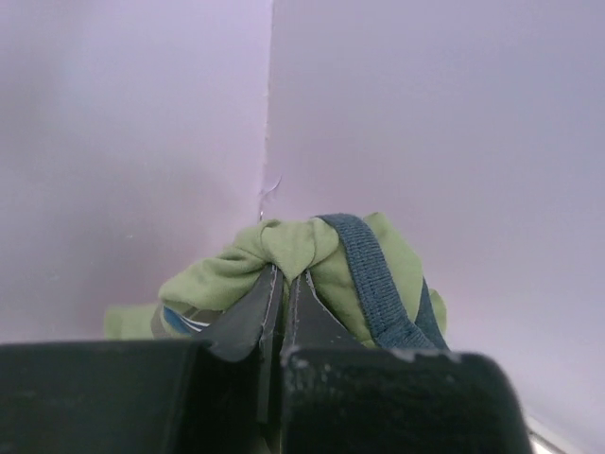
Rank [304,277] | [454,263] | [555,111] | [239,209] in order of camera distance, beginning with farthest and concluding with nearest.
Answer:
[239,209] → [454,263] → [555,111] → [304,277]

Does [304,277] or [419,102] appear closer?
[304,277]

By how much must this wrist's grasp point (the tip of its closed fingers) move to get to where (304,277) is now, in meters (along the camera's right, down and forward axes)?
(0.006, -0.001, -0.022)

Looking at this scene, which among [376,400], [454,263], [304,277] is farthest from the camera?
[454,263]

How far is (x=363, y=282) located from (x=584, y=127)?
0.282m

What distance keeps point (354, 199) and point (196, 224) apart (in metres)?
0.218

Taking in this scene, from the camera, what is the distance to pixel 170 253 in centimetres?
48.2

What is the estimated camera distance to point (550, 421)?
0.580 metres

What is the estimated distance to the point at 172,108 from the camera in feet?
1.141

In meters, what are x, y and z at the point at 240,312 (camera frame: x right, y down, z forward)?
(-0.015, 0.021, 0.095)

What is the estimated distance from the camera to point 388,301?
0.134 meters

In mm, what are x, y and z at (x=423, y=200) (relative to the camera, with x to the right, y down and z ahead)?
(147, -36, 443)

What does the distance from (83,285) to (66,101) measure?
19.5 centimetres

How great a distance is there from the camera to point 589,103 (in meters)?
0.285

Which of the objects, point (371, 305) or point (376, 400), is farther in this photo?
point (371, 305)

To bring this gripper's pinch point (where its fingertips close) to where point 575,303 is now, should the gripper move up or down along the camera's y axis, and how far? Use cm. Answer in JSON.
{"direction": "down", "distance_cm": 6.3}

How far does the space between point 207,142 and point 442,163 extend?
0.858 ft

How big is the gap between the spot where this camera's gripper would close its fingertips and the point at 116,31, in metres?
0.232

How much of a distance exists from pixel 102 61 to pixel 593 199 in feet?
1.375

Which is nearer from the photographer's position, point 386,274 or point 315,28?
point 386,274

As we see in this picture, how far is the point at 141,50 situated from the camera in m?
0.287

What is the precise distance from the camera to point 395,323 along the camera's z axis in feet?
0.434

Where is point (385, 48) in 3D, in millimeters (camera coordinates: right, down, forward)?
(80, -173, 350)

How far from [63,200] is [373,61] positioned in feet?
1.014

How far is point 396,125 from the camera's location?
398 millimetres

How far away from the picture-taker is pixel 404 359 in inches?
1.30

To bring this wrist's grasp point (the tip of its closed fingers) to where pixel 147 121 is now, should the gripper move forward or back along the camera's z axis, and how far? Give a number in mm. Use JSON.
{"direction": "forward", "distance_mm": 183}
